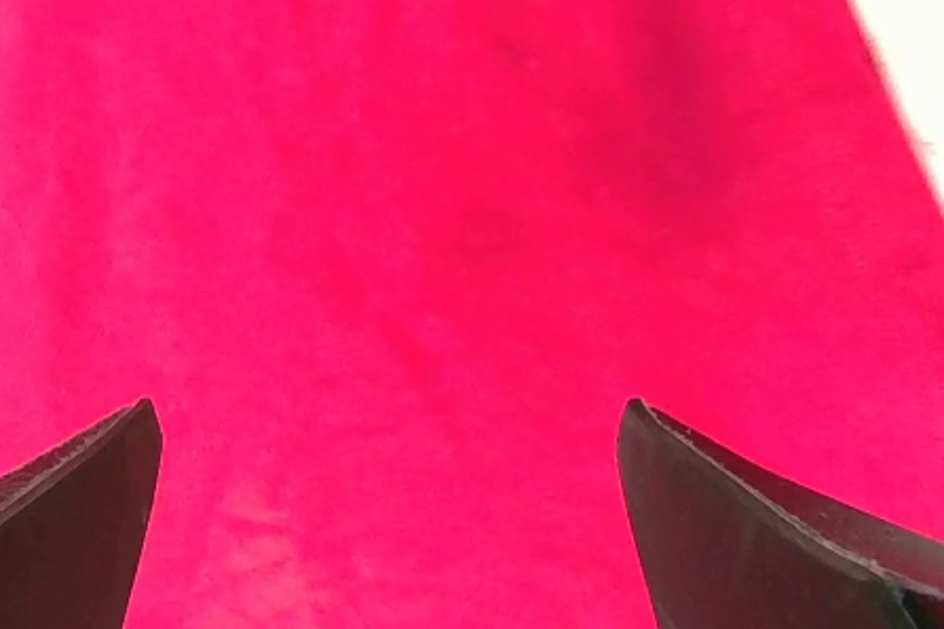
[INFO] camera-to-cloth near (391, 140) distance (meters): 0.221
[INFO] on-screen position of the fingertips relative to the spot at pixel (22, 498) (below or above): above
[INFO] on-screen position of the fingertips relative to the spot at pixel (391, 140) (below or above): below
